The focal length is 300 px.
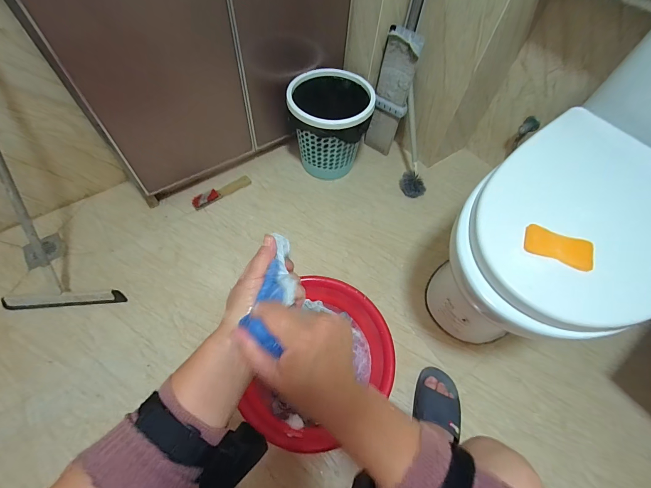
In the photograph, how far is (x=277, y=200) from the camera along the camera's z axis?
1025 millimetres

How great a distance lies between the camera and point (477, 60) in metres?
0.816

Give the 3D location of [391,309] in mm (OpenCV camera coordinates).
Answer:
(186, 186, 851)

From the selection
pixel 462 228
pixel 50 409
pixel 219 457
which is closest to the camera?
pixel 219 457

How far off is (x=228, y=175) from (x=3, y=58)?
568mm

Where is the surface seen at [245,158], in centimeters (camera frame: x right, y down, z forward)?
(-29.1, -30.8, 109.1)

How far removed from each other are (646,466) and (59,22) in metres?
1.566

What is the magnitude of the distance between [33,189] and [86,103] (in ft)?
1.185

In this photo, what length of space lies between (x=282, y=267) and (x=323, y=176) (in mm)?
785

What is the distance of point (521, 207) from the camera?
679mm

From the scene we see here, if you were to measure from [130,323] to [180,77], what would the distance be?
703 mm

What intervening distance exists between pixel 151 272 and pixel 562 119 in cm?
109.5

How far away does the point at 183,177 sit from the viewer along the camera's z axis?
100.3 cm

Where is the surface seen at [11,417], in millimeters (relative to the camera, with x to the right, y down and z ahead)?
(-731, 403, 701)

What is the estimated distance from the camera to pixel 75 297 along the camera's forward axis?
80.0 centimetres

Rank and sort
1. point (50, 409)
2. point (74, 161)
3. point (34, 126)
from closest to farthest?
point (50, 409) → point (34, 126) → point (74, 161)

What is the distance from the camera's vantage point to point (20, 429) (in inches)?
27.57

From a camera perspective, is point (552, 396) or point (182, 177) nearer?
point (552, 396)

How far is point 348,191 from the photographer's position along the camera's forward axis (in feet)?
3.521

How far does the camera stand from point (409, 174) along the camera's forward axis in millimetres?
1030

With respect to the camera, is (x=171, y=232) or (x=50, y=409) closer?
(x=50, y=409)

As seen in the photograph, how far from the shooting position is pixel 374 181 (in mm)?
1095

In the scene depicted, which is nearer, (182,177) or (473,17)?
(473,17)
